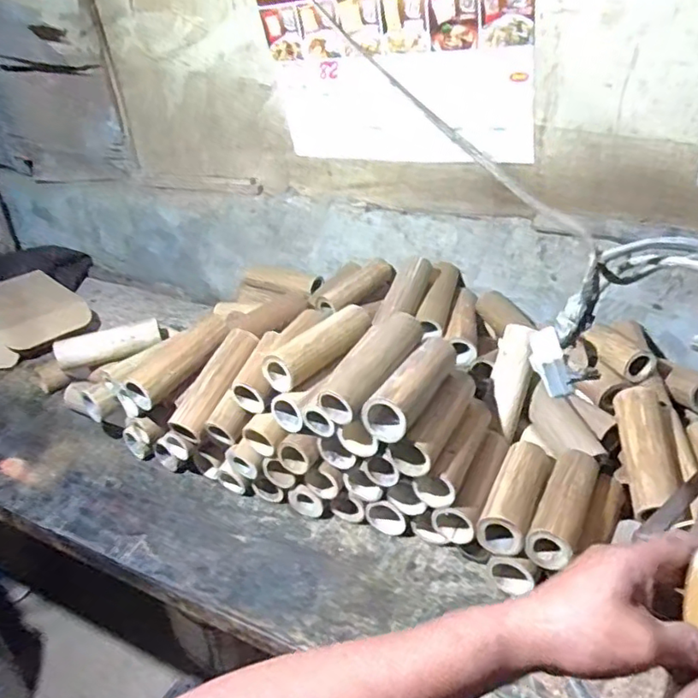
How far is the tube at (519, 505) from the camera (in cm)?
75.6
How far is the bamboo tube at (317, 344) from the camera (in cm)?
81.8
